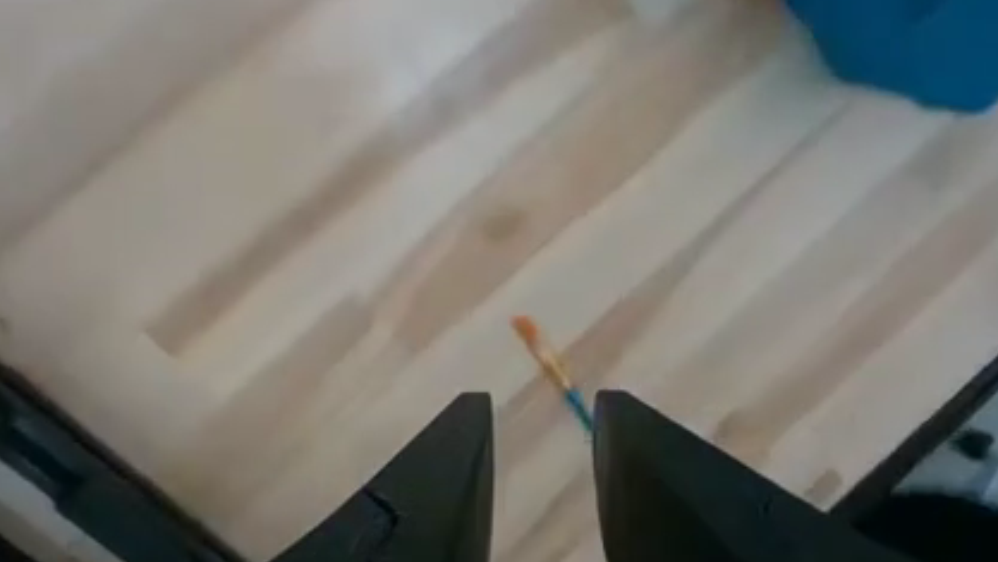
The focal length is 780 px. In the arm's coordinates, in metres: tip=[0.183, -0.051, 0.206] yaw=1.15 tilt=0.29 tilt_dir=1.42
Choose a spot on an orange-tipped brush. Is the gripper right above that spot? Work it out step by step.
Orange-tipped brush: at (551, 374)
Spot straight below the gripper: (350, 192)
Offset right in the picture ≈ 0.089 m
Offset up in the picture ≈ -0.089 m
Picture right, in the arm's axes = (cos(yaw), sin(yaw)) = (cos(1.15), sin(1.15)) = (0.408, 0.913)
Picture up, in the arm's axes = (-sin(yaw), cos(yaw)) = (-0.913, 0.408)
Move = offset right × picture right + offset up × picture up = 0.089 × (0.408, 0.913) + (-0.089) × (-0.913, 0.408) = (0.118, 0.045) m
Goal = tip + move = (0.183, -0.051) + (0.118, 0.045) = (0.301, -0.006) m
Length of the move = √(0.118² + 0.045²) = 0.126 m
Lined up (within 0.02 m)? 0.126 ≥ 0.02, so no
